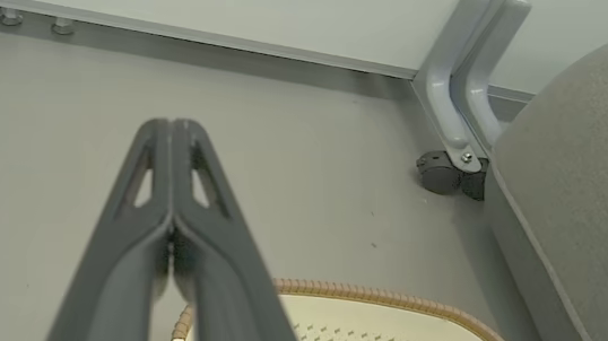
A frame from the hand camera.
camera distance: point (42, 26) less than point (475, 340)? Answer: No
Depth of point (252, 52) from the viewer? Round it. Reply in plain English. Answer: Relative to the camera, point (252, 52) sits at a depth of 98cm.
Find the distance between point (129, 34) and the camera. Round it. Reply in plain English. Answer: From where the picture was taken, point (129, 34) is about 90cm away.
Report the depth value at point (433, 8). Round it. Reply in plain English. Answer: The camera sees point (433, 8) at a depth of 89cm.
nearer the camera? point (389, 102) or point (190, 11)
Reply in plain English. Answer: Comparing point (389, 102) with point (190, 11), the nearer to the camera is point (190, 11).
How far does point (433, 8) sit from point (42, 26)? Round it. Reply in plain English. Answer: Taking depth into account, point (42, 26) and point (433, 8) are 62cm apart.
